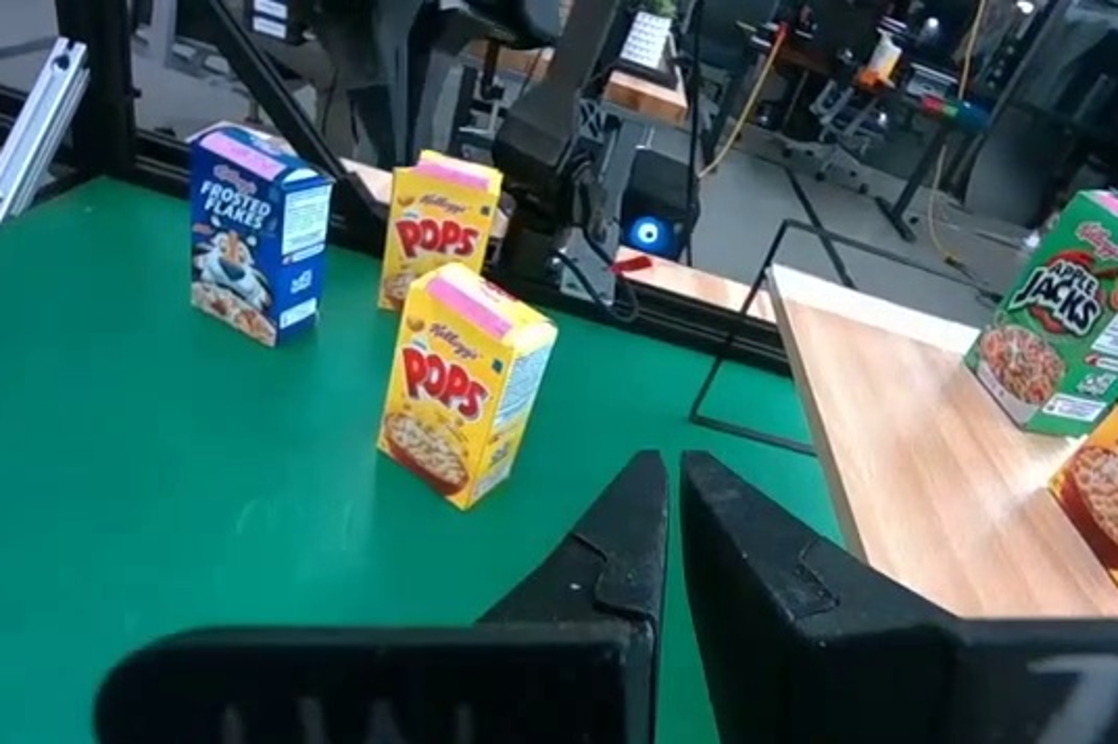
Operator: Toward the yellow cereal box seen at 474,336 in the image: is the blue cereal box seen at 257,188 moved up or down?
Robot: down
Operator: Where is the yellow cereal box seen at 474,336 relative to the blue cereal box seen at 257,188 in the image, left or right?
Robot: right
Operator: Is the yellow cereal box seen at 474,336 more than 10 cm wide? (Y/N)
Robot: N
Operator: Can you confirm whether the blue cereal box seen at 257,188 is narrower than 4.6 cm? (Y/N)
Robot: N
